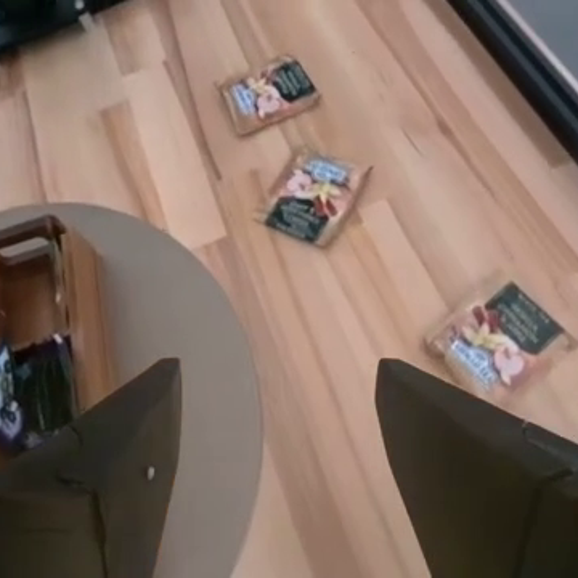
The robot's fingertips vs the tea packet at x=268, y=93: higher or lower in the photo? lower
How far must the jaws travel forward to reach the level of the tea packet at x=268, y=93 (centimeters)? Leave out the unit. 38.1
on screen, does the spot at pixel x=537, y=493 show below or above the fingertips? below
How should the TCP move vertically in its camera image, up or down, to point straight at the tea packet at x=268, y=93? up
